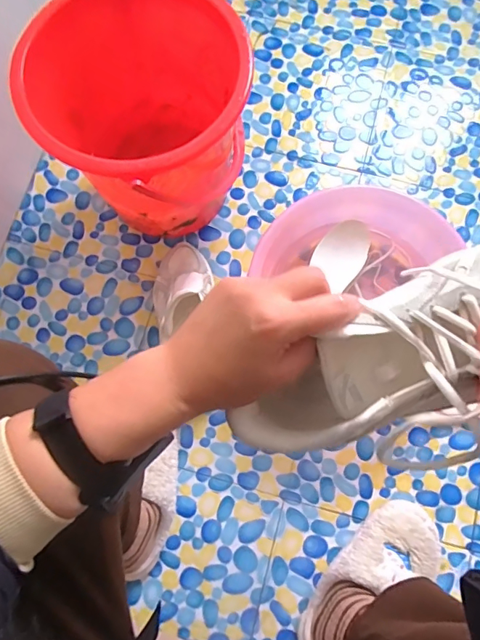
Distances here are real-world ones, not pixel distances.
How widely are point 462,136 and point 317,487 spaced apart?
718 mm

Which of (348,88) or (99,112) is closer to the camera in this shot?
(99,112)

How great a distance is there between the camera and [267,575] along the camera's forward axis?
0.678 m

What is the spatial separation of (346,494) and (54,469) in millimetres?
553

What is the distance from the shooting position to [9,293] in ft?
2.651

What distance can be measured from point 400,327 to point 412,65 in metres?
0.859

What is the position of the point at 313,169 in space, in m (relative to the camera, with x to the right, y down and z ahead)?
(0.142, -0.290, 0.868)

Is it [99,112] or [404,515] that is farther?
[99,112]

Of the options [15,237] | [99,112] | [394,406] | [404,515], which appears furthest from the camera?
[15,237]

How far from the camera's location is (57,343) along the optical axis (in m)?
0.791

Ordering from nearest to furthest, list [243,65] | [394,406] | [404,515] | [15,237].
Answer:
[394,406]
[243,65]
[404,515]
[15,237]

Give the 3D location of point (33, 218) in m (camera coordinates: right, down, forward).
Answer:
(-0.388, -0.191, 0.850)

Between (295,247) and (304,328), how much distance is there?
53.9 centimetres

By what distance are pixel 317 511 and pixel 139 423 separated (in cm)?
52.7

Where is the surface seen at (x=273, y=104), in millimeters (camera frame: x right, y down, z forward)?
(67, -431, 903)

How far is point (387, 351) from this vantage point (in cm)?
29.2

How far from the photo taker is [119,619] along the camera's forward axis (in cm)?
39.8

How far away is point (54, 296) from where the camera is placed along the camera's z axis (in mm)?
809

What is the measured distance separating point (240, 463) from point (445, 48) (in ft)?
3.011

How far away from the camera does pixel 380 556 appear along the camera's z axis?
0.618m

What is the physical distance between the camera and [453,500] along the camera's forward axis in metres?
0.702

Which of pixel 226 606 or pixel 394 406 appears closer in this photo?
pixel 394 406

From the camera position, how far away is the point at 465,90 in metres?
0.897
